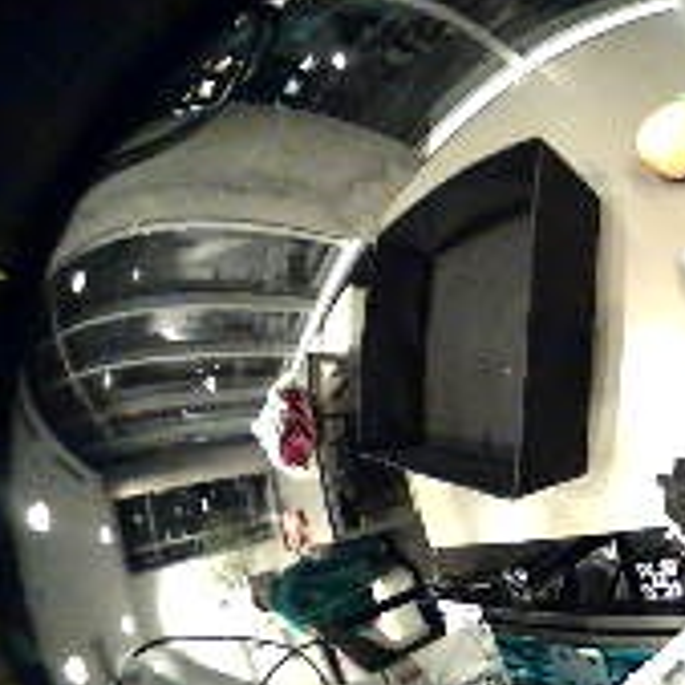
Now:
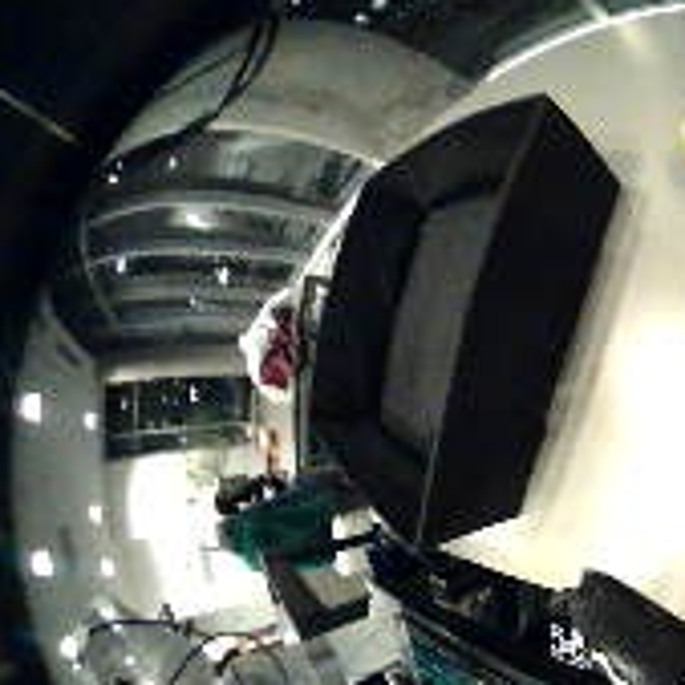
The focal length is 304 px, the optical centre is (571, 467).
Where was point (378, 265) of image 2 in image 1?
[402, 307]
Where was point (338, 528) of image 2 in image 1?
[380, 591]
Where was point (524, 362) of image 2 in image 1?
[569, 332]
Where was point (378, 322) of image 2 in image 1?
[411, 356]
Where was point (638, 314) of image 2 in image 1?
[639, 285]
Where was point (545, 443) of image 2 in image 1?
[593, 403]
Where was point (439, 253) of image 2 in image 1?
[455, 287]
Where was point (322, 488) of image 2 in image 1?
[358, 558]
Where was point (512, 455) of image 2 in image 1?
[573, 412]
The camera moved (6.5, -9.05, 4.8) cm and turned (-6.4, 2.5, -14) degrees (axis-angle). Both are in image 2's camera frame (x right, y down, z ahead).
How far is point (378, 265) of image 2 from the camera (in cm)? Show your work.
Match in image 1: (402, 307)
Lens distortion: too large to triangulate
Depth ~ 38.0 cm
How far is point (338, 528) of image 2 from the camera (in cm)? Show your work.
Match in image 1: (380, 591)
Lens distortion: too large to triangulate
Depth ~ 170.6 cm
